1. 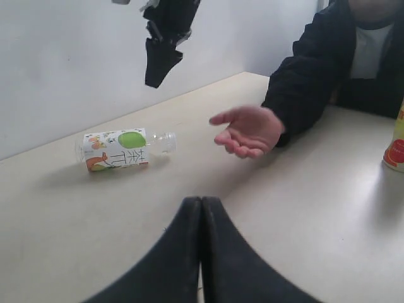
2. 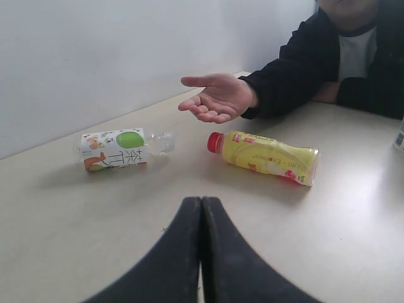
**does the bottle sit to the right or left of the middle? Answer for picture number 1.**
left

